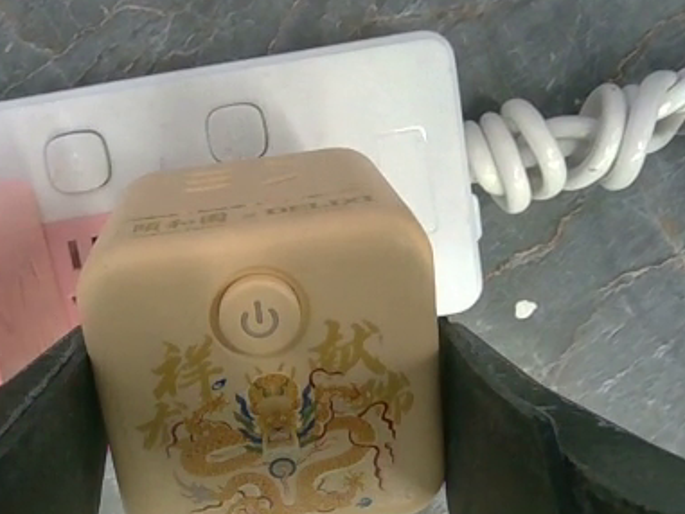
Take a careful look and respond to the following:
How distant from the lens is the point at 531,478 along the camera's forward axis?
0.308ft

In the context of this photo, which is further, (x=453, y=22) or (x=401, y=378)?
(x=453, y=22)

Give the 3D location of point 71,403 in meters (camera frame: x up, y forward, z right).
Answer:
(-0.021, 0.111, -0.040)

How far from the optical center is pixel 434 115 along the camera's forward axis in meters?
0.210

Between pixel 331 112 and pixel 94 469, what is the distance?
11.5 centimetres

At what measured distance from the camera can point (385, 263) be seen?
120mm

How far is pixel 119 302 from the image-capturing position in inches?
4.57

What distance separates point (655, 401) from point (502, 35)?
5.27 inches

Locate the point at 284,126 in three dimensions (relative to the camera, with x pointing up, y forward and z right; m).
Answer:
(0.034, 0.204, -0.015)

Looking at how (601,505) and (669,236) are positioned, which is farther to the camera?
(669,236)

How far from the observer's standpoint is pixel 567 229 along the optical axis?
0.255 meters

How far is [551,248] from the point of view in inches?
10.05

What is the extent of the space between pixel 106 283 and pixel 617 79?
0.189 meters

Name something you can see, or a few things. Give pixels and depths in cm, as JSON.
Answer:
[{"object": "tan dragon-printed cube plug", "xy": [265, 351], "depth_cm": 11.9}]

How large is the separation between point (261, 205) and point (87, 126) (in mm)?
90

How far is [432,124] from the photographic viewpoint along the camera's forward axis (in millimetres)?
210

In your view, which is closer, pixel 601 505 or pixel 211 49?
pixel 601 505

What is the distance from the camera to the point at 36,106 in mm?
193
